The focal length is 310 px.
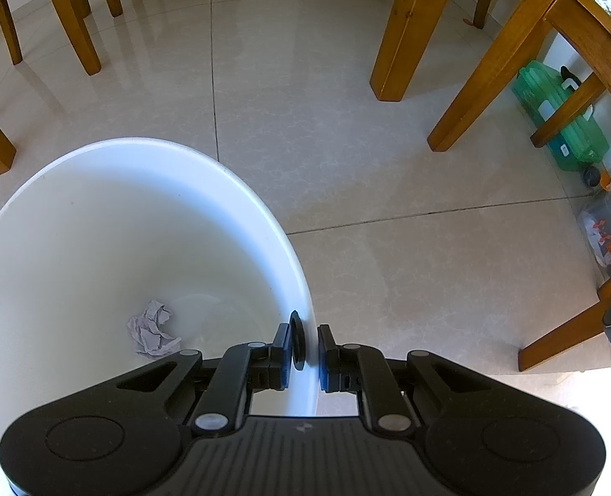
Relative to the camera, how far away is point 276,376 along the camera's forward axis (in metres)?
0.095

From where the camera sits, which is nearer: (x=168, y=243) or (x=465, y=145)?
(x=168, y=243)

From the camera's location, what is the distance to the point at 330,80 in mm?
449

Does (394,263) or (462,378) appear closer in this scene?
(462,378)

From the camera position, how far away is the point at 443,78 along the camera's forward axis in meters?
0.496

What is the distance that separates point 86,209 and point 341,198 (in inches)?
11.11

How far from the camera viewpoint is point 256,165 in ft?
1.240

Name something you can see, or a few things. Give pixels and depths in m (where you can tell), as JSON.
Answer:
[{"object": "smooth white round bin", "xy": [105, 224], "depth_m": 0.174}, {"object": "crumpled grey paper scrap", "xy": [152, 328]}]

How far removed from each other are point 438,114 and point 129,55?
1.927 feet

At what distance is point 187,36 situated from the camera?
0.475 meters

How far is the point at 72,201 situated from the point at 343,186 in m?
0.302

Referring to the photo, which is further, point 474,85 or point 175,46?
point 175,46

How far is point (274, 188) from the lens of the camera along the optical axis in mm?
370

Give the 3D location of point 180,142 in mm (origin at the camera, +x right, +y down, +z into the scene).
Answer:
(-169, -145, 381)

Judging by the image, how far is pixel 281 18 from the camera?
51.6 cm

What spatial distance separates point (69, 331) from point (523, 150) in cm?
69.7

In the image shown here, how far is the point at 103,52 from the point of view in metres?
0.457

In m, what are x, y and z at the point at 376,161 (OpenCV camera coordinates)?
(0.094, -0.116, 0.399)
